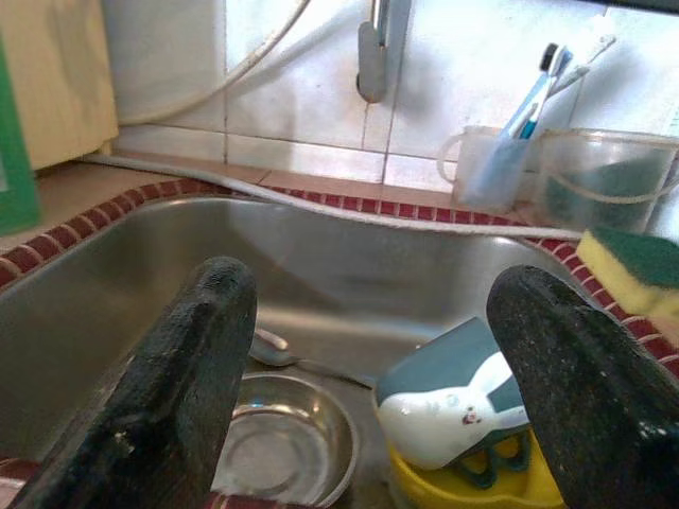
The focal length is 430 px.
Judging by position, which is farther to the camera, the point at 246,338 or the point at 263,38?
the point at 263,38

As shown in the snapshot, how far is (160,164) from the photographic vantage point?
1.473 feet

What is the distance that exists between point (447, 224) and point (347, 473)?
23.7cm

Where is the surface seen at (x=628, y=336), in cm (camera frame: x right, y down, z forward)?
(4.9, 1.5, 7.3)

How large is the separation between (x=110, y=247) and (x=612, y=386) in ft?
1.23

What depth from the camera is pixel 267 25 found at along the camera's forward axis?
45.1cm

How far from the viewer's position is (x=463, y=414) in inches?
10.81

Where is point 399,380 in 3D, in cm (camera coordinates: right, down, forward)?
(4.0, 9.0, 30.0)

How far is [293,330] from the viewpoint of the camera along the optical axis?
474 mm

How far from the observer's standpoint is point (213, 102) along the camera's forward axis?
488 millimetres

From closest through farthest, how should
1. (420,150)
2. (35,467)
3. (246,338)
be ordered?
(246,338) → (35,467) → (420,150)

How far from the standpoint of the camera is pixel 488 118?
47.1cm

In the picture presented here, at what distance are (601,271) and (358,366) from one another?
0.24 metres

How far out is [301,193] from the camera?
452 mm

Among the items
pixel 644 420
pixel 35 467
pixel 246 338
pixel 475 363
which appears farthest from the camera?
pixel 475 363

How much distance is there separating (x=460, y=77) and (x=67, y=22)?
1.239ft

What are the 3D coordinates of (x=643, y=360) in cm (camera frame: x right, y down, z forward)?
(4.7, 1.7, 6.7)

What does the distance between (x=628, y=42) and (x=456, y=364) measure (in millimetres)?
385

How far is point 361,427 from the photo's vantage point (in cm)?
38.6

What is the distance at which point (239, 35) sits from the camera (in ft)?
1.50

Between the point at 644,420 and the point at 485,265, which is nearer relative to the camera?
the point at 644,420

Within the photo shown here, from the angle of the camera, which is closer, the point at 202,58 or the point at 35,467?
the point at 35,467

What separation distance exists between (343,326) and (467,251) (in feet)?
0.52
